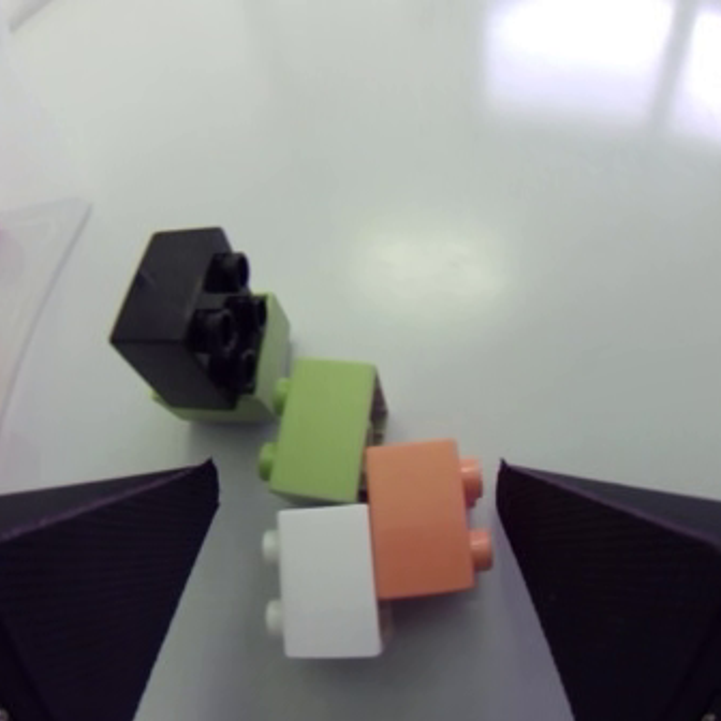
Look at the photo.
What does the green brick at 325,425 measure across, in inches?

0.8 in, roughly.

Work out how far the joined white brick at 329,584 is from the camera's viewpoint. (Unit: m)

Depth: 0.088 m.

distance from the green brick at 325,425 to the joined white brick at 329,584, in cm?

It comes to 3.4 cm.

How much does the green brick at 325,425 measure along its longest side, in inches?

Best guess, 1.2 in.

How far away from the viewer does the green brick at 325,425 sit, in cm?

Approximately 10.3 cm.

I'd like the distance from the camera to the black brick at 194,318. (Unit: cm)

9.4 cm, roughly.

